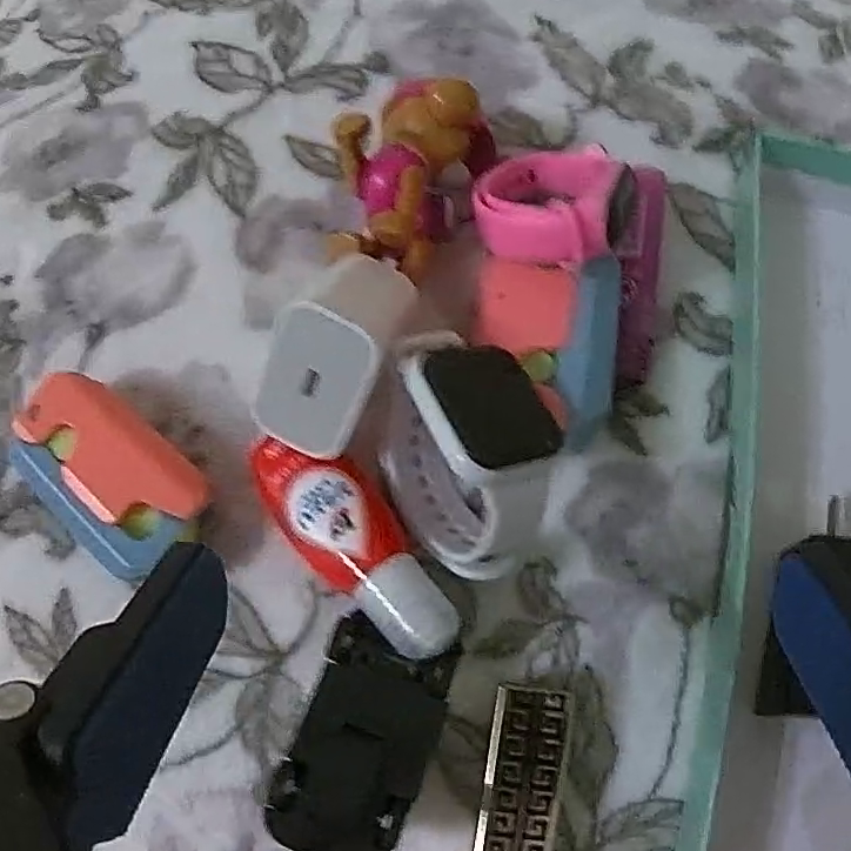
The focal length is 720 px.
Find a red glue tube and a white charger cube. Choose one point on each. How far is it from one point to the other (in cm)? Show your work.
Red glue tube: pixel (332, 513), depth ≈ 18.2 cm
White charger cube: pixel (332, 337), depth ≈ 17.3 cm
Offset across the image ≈ 4.5 cm
Depth offset = 18.2 − 17.3 = 0.9 cm
Distance = √(offset across the image² + depth offset²) = √(4.5² + 0.9²) = 4.6 cm
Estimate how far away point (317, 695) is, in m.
0.164
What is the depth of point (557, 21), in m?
0.291
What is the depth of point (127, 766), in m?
0.071
